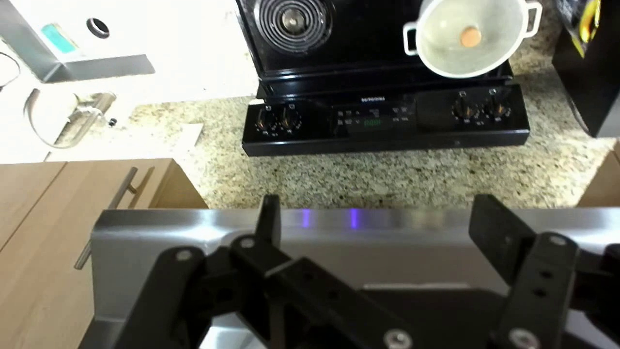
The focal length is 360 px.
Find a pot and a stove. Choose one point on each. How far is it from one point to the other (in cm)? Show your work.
Pot: pixel (451, 54), depth ≈ 91.1 cm
Stove: pixel (382, 121), depth ≈ 95.7 cm
Difference in the image plane ≈ 23.5 cm
Depth difference = 95.7 − 91.1 = 4.6 cm
Distance = √(difference in the image plane² + depth difference²) = √(23.5² + 4.6²) = 23.9 cm
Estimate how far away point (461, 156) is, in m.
0.933
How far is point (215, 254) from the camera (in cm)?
11.7
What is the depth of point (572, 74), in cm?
92.8
